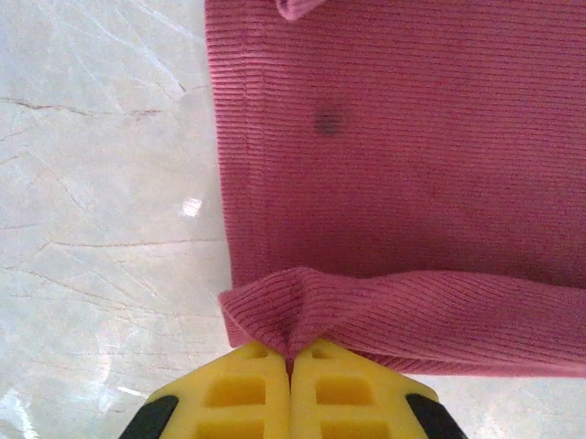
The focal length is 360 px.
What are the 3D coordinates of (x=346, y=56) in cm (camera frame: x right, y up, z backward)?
(1.7, 4.8, -10.4)

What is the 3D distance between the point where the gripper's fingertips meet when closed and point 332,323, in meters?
0.014

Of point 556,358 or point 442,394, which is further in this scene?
point 442,394

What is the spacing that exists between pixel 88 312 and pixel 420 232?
14.1 cm

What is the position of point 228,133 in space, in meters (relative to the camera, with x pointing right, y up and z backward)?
(-0.019, 0.028, -0.114)

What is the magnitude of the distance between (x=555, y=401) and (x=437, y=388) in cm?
5.8

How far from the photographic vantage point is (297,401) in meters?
0.062

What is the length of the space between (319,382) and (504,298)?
8.1 centimetres

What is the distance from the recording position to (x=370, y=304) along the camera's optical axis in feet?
0.344

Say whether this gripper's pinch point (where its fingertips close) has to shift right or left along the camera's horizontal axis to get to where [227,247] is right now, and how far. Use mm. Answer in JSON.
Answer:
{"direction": "left", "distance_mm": 24}

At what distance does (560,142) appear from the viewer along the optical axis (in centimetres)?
11.3

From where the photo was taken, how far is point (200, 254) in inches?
5.47

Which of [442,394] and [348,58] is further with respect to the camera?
[442,394]

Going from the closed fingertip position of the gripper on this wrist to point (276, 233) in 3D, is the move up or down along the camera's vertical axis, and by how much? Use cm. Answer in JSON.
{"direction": "up", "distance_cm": 3.1}

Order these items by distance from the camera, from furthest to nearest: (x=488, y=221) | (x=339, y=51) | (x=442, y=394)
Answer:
(x=442, y=394), (x=488, y=221), (x=339, y=51)

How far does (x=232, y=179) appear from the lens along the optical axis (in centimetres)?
12.1

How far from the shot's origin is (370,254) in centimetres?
13.0

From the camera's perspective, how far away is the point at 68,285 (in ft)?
0.488

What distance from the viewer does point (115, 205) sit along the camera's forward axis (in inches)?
5.12

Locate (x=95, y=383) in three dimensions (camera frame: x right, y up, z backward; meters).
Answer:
(-0.096, -0.082, -0.178)

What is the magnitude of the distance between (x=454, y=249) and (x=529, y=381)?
92mm

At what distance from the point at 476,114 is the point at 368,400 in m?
0.090

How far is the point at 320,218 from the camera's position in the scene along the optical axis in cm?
12.5

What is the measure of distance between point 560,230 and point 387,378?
0.325ft

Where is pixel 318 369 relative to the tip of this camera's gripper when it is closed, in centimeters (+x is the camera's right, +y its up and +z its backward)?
(0.5, 0.5, 2.1)

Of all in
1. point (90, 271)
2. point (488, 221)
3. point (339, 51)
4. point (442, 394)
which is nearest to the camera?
point (339, 51)
